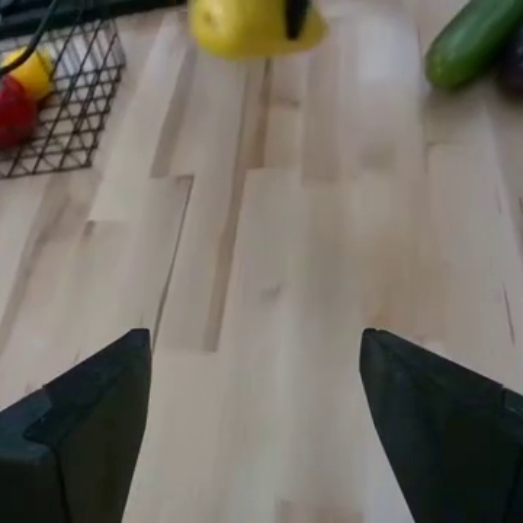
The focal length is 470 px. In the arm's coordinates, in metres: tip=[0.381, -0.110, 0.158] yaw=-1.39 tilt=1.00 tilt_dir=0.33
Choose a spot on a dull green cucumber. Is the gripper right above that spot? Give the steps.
Dull green cucumber: pixel (469, 42)
Where the gripper would land: (309, 491)
Error right in the picture ≈ 0.154 m
Error up in the picture ≈ 0.285 m
Picture right, in the arm's axes = (cos(yaw), sin(yaw)) = (cos(-1.39), sin(-1.39)) = (0.180, -0.984)
Picture up, in the arm's axes = (-sin(yaw), cos(yaw)) = (0.984, 0.180)
Move = error right × picture right + error up × picture up = 0.154 × (0.180, -0.984) + 0.285 × (0.984, 0.180) = (0.308, -0.100) m
New position = tip + move = (0.381, -0.110) + (0.308, -0.100) = (0.689, -0.210) m
Length of the move = √(0.308² + (-0.100)²) = 0.324 m
Lined up (within 0.02 m)? 0.324 ≥ 0.02, so no
